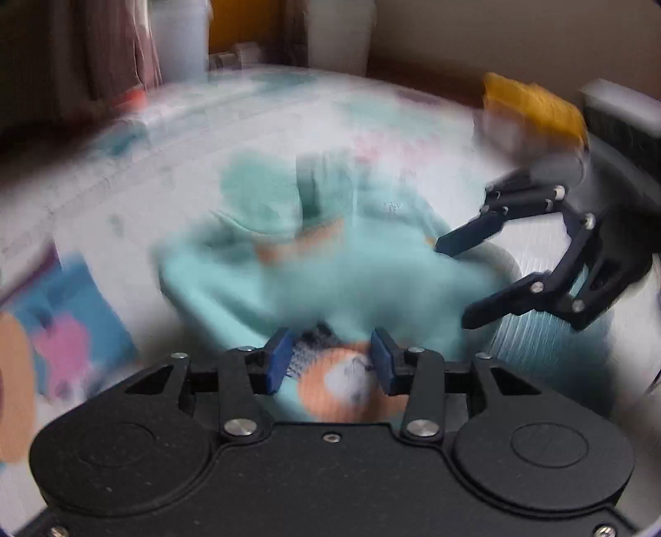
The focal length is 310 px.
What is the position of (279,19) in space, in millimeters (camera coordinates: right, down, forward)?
(-277, -1366, 1251)

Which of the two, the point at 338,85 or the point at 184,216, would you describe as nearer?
the point at 184,216

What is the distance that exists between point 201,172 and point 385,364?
484 millimetres

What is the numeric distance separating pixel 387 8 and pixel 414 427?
1590 mm

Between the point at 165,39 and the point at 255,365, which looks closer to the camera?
the point at 255,365

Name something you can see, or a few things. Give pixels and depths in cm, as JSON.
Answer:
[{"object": "pale patterned sheet", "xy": [165, 166], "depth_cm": 50.0}]

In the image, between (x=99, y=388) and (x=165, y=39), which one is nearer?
(x=99, y=388)

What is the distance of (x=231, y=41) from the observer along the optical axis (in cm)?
122.0

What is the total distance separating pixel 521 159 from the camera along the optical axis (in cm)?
43.1

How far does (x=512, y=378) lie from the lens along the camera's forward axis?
7.8 cm

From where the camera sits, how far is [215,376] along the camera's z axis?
90 mm

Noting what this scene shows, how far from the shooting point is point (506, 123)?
44.7 cm

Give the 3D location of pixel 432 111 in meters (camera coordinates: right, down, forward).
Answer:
(0.224, -0.343, 0.580)

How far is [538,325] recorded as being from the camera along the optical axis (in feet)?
0.874

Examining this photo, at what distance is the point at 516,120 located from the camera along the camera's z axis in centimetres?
42.6

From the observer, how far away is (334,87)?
0.686 meters

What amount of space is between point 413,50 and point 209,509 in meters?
1.535

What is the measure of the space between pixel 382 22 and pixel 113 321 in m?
1.536
